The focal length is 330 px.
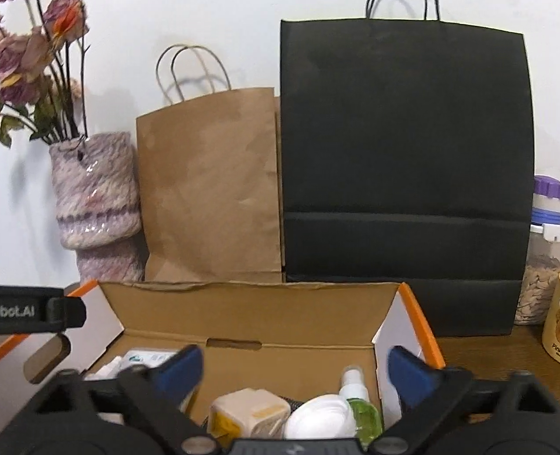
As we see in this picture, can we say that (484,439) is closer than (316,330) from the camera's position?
Yes

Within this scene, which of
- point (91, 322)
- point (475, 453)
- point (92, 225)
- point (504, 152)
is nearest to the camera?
point (475, 453)

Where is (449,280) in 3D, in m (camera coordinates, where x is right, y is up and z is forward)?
(0.168, -0.048, 0.291)

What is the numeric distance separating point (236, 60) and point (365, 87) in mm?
209

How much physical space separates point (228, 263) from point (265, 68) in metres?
0.26

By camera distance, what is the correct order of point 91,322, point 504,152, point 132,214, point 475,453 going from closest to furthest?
1. point 475,453
2. point 504,152
3. point 91,322
4. point 132,214

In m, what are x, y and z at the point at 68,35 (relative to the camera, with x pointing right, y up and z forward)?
(-0.238, 0.226, 0.264)

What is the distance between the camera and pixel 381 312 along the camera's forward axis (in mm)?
283

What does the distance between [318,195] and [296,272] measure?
80 millimetres

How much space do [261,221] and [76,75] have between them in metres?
0.44

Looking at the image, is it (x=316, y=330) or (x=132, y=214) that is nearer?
(x=316, y=330)

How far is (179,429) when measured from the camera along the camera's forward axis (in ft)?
0.19

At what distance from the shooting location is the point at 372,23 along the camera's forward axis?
0.27m

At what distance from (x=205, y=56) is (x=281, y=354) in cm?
39.6

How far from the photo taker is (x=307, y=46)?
0.28m

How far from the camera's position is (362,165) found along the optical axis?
0.29 m

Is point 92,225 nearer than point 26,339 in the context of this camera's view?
No

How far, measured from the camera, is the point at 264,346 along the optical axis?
309mm

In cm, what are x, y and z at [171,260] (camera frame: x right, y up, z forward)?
(-14.6, -4.1, 42.3)

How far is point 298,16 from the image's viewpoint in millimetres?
370

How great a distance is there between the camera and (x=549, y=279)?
269mm

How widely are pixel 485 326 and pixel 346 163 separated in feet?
0.74

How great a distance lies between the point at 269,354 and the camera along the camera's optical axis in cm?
29.9
